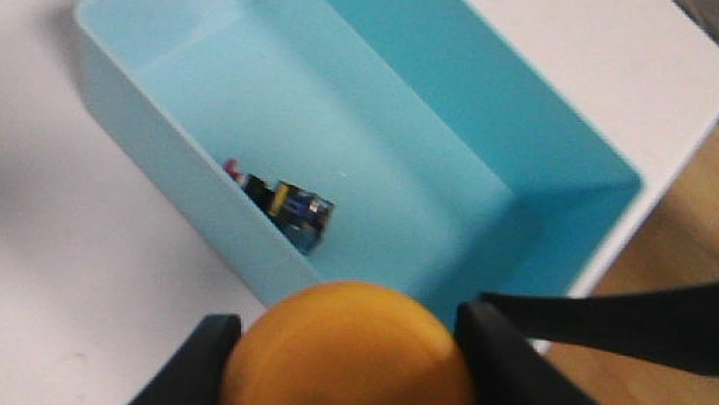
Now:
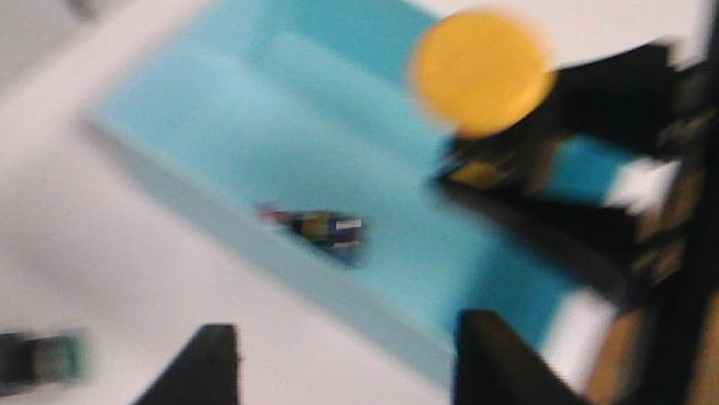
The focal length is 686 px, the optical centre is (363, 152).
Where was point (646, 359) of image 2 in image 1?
moved
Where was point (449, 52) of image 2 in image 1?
moved
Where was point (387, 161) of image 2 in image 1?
[370, 149]
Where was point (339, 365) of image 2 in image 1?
hidden
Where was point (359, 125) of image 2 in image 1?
[349, 103]
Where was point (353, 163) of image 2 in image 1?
[335, 142]
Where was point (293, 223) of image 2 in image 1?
[260, 192]
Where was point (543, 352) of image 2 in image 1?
hidden
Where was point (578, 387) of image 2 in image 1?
out of view
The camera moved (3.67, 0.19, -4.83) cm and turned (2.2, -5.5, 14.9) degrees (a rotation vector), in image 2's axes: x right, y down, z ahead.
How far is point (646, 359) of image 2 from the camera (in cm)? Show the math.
In image 1: it moved, so can't triangulate
Estimated depth ~ 19.7 cm
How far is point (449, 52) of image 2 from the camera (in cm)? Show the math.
In image 1: it moved, so can't triangulate
Estimated depth ~ 19.1 cm
